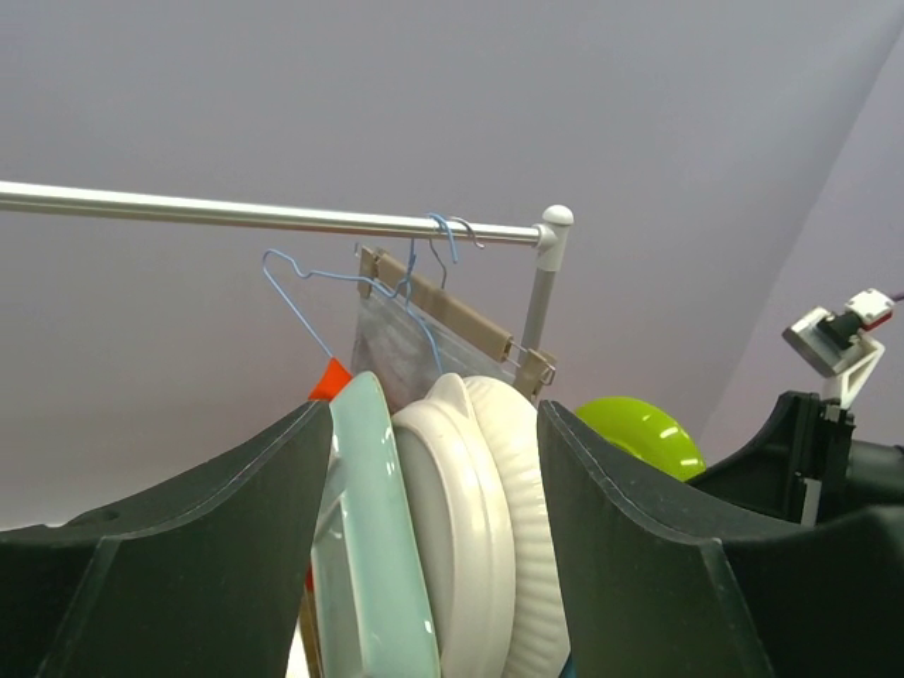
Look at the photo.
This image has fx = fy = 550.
Down or up: in the picture, where is the white clothes rail at (547, 236) compared with the lime green plate at (632, 424)? -> up
keeping the gripper still, which horizontal direction in the frame should the lime green plate at (632, 424) go to line up with it? -> left
As pictured, is the white clothes rail at (547, 236) to the left or the right of the gripper fingers? -> right
